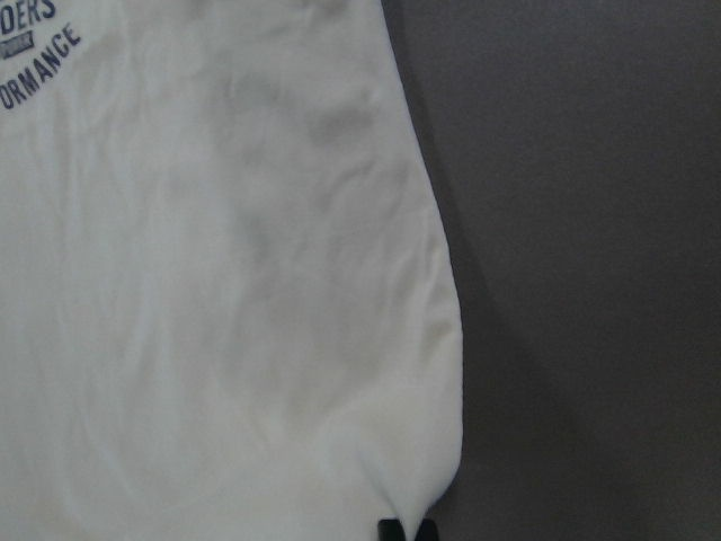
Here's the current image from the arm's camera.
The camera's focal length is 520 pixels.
Operator: Please estimate how far pixel 432,215 lies from the cloth seen at 224,282. (Unit: cm) Number only.
Robot: 8.5
Operator: What's the distance to the cloth seen at 224,282 from the camera position, in cm? Number only.
Robot: 20.4
Operator: For my depth test, please say which of pixel 117,502 and pixel 670,478 is the farther object.
Robot: pixel 117,502
Operator: How far away from the viewer does pixel 39,298 sit, in cm? Number only.
Robot: 22.7
Operator: distance camera pixel 410,327
(Unit: cm) Number only.
Robot: 18.6
Operator: From pixel 39,298, how far is pixel 561,348, in cm? Number only.
Robot: 21.5
